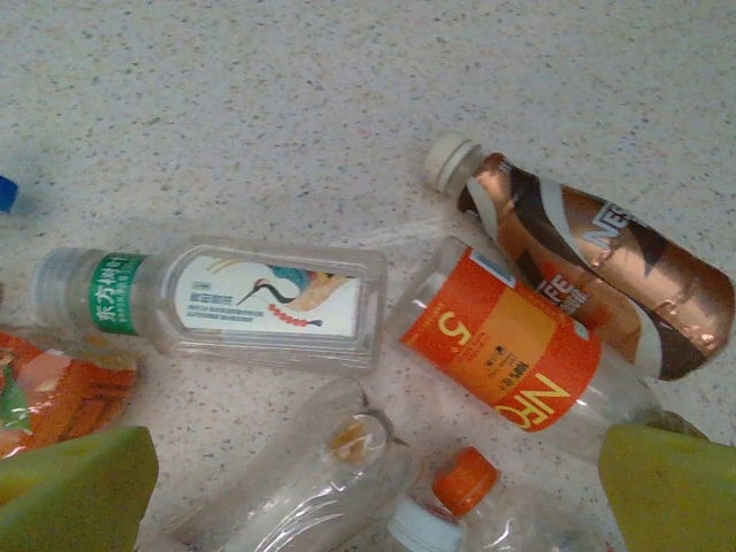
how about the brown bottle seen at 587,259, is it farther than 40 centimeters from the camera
No
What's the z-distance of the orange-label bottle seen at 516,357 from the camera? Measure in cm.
19.2 centimeters
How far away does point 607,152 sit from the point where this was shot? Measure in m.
0.274 meters
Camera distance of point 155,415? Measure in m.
0.237 meters
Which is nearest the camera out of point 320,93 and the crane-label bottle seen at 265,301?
The crane-label bottle seen at 265,301
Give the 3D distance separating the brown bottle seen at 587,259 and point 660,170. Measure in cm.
11.8 centimeters
